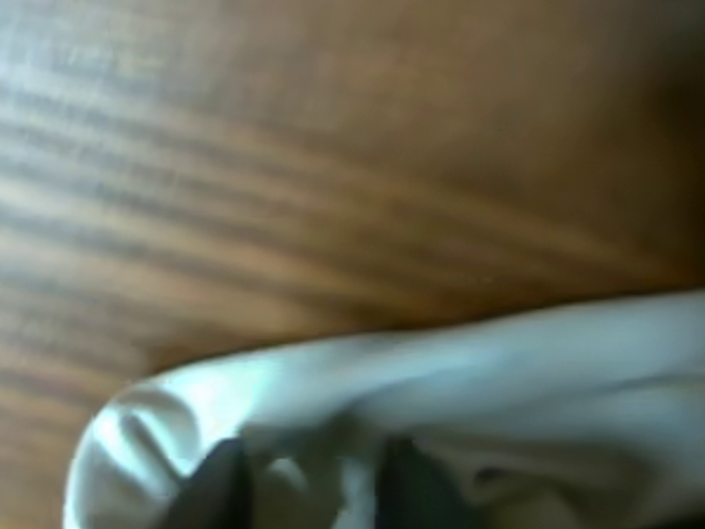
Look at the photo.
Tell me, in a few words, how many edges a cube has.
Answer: Twelve edges
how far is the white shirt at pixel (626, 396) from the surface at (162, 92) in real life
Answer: Roughly 6.3 cm
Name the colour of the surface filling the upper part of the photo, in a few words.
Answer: Brown
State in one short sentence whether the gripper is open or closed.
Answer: The gripper is open.
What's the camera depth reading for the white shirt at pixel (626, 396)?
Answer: Roughly 9.0 cm
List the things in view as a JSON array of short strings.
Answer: ["wood-grain surface", "crumpled white material", "dark gripper fingers"]
